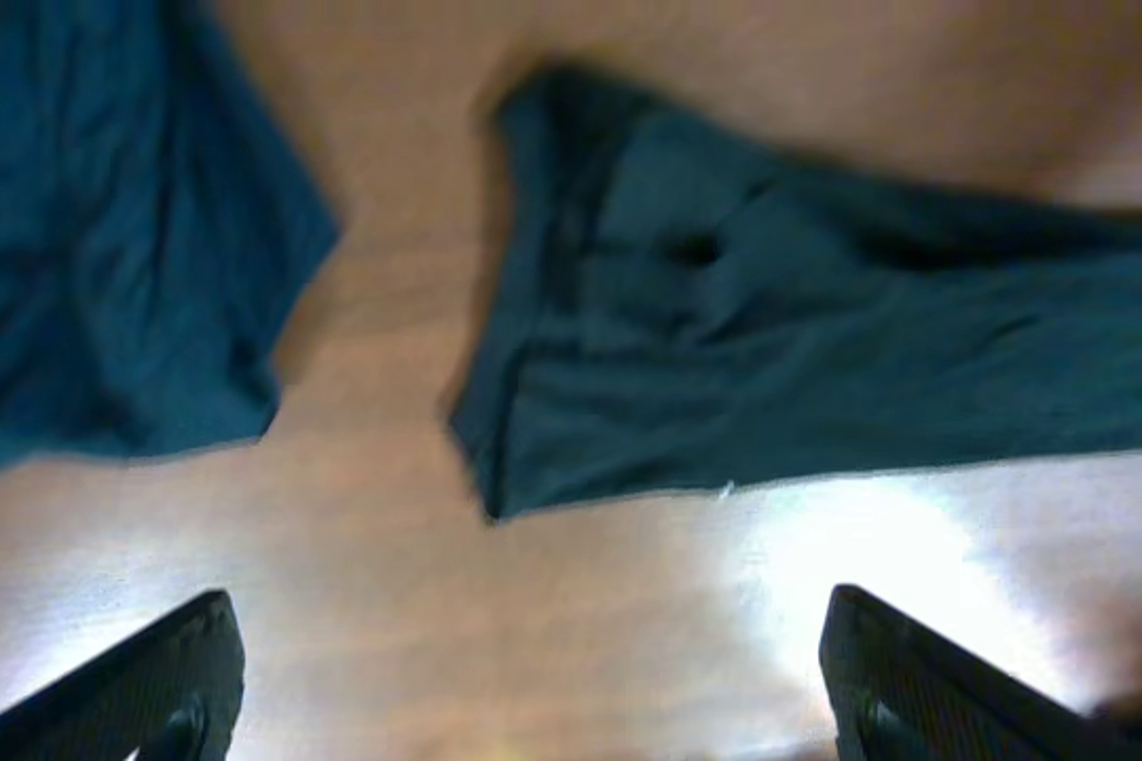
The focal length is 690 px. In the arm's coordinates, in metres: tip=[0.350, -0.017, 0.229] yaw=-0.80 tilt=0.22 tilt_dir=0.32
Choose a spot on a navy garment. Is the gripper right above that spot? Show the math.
Navy garment: pixel (96, 225)
Going straight down, the gripper lands at: (486, 327)
Gap right in the image ≈ -0.148 m
Gap up in the image ≈ 0.049 m
Image right, in the arm's axes = (cos(yaw), sin(yaw)) = (cos(-0.80), sin(-0.80)) = (0.697, -0.717)
Image up, in the arm's axes = (-sin(yaw), cos(yaw)) = (0.717, 0.697)
Move = gap right · image right + gap up · image up = -0.148 · (0.697, -0.717) + 0.049 · (0.717, 0.697) = (-0.068, 0.140) m
New position = tip + move = (0.350, -0.017) + (-0.068, 0.140) = (0.282, 0.123) m
Distance to move = √((-0.068)² + 0.140²) = 0.156 m
Lined up (within 0.02 m)? 0.156 ≥ 0.02, so no
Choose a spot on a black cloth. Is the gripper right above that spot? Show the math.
Black cloth: pixel (777, 316)
Going straight down, the gripper lands at: (486, 327)
Gap right in the image ≈ 0.139 m
Gap up in the image ≈ 0.006 m
Image right, in the arm's axes = (cos(yaw), sin(yaw)) = (cos(-0.80), sin(-0.80)) = (0.697, -0.717)
Image up, in the arm's axes = (-sin(yaw), cos(yaw)) = (0.717, 0.697)
Move = gap right · image right + gap up · image up = 0.139 · (0.697, -0.717) + 0.006 · (0.717, 0.697) = (0.101, -0.095) m
New position = tip + move = (0.350, -0.017) + (0.101, -0.095) = (0.451, -0.112) m
Distance to move = √(0.101² + (-0.095)²) = 0.139 m
Lined up (within 0.02 m)? 0.139 ≥ 0.02, so no
